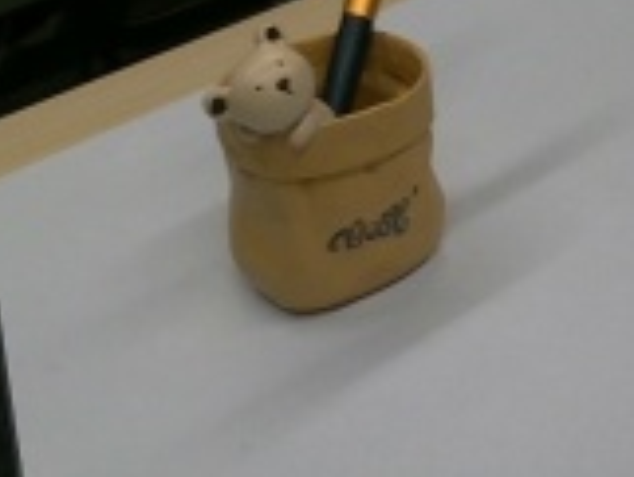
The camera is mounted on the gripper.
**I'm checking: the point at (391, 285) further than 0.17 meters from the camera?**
Yep.

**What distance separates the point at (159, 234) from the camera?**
Its depth is about 0.374 meters.

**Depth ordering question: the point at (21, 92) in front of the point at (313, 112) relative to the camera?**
Nope.

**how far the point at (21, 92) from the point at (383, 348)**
About 1.727 meters, straight-line.

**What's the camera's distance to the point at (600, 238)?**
0.329 meters from the camera.

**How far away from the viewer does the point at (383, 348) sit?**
0.299 meters, roughly.

